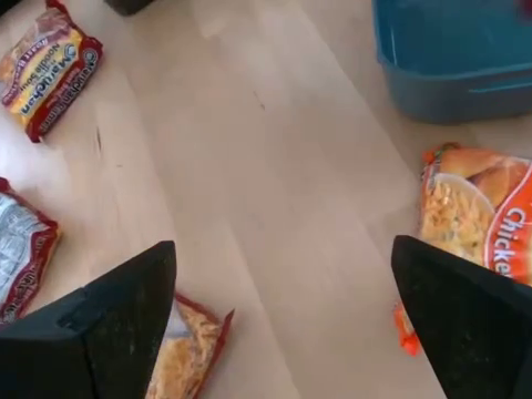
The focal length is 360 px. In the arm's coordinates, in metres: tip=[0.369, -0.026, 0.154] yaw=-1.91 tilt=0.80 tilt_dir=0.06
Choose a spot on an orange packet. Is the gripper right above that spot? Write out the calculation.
Orange packet: pixel (513, 226)
Going straight down, the gripper lands at: (347, 303)
Offset right in the picture ≈ 0.099 m
Offset up in the picture ≈ 0.036 m
Picture right, in the arm's axes = (cos(yaw), sin(yaw)) = (cos(-1.91), sin(-1.91)) = (-0.333, -0.943)
Picture up, in the arm's axes = (-sin(yaw), cos(yaw)) = (0.943, -0.333)
Move = offset right * picture right + offset up * picture up = 0.099 * (-0.333, -0.943) + 0.036 * (0.943, -0.333) = (0.001, -0.105) m
Goal = tip + move = (0.369, -0.026) + (0.001, -0.105) = (0.370, -0.131) m
Length of the move = sqrt(0.001^2 + (-0.105)^2) = 0.105 m
Lined up (within 0.02 m)? 0.105 >= 0.02, so no
